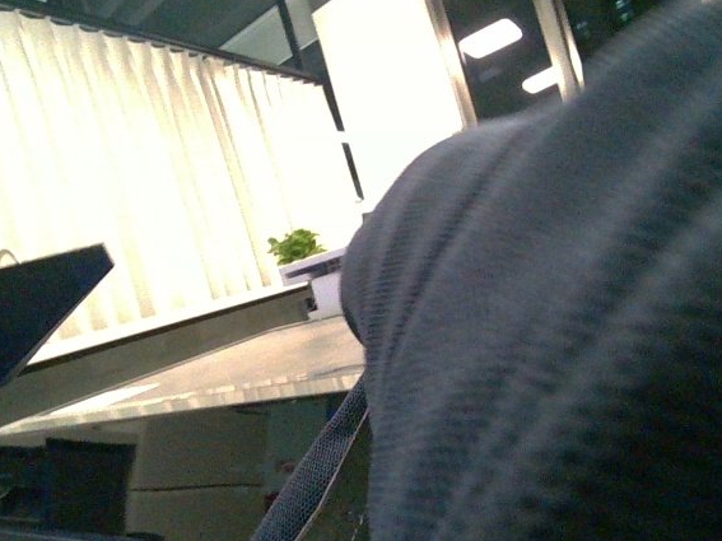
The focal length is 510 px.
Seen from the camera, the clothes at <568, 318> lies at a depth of 5.9 centimetres.
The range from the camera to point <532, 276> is 6.6 centimetres.
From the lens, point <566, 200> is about 6.8 centimetres away.
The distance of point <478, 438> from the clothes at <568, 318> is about 1.8 centimetres.
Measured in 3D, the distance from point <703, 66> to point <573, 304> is 3.6 centimetres.
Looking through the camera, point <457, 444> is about 6.3 centimetres away.
